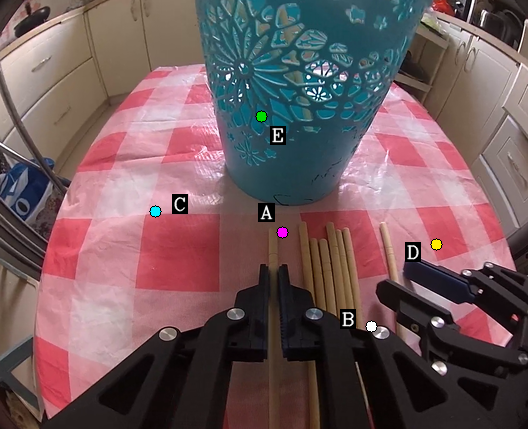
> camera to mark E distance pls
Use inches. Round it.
4
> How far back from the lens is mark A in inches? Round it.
6
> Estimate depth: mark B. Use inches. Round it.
4
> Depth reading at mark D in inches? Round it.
6
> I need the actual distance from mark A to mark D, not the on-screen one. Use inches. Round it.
5
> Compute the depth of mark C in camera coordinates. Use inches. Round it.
6
